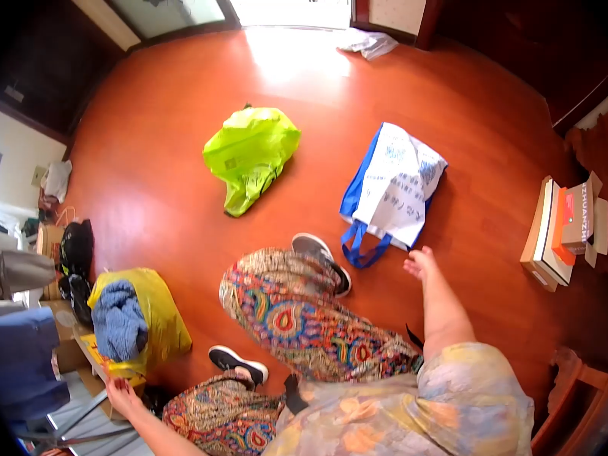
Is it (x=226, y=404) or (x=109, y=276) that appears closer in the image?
(x=226, y=404)

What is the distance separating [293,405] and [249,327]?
0.16m

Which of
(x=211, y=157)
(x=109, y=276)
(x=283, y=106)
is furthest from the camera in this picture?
(x=283, y=106)

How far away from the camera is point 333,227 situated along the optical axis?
2.395ft

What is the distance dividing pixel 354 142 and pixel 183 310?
904 millimetres

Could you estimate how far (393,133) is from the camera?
67.2 cm

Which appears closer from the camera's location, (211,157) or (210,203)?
(211,157)

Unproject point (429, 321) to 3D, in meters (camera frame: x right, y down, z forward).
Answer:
(0.219, 0.163, 0.342)

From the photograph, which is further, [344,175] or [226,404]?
[344,175]

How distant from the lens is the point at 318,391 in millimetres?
297

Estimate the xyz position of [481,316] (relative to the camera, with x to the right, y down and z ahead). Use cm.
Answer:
(65.3, 32.1, 63.3)

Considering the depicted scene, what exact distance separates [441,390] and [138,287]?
75.9cm

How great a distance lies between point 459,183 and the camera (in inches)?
27.88

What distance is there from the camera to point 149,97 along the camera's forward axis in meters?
0.88

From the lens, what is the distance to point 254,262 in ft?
1.18

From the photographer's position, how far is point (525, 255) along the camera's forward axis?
1.864 ft

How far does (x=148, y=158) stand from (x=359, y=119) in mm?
930

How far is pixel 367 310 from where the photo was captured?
66.0 centimetres

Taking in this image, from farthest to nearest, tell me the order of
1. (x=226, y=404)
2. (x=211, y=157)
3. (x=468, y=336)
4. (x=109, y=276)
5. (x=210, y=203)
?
(x=210, y=203), (x=211, y=157), (x=109, y=276), (x=226, y=404), (x=468, y=336)

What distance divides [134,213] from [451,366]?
1.19 meters

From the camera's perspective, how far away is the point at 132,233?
2.896ft

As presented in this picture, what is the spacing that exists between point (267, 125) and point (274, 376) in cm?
85.6

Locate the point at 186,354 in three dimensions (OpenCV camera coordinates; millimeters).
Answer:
(-481, 501, 754)
